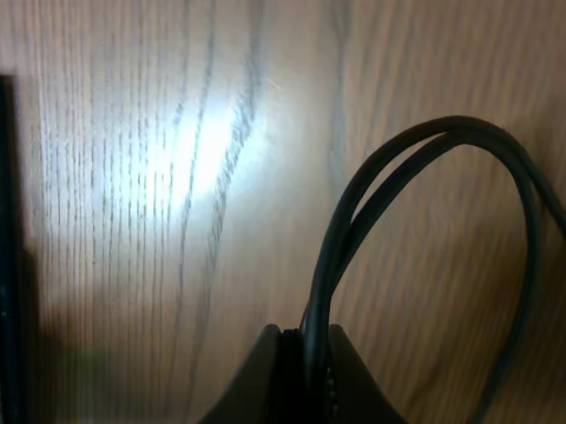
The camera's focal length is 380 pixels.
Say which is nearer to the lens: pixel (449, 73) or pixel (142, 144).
Pixel (449, 73)
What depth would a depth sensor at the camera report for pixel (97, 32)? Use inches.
8.2 inches
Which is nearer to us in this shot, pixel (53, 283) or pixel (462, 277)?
Pixel (462, 277)
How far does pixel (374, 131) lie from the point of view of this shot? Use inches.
7.0 inches
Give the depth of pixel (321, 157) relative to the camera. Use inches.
7.4 inches
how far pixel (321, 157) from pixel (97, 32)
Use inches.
5.5 inches
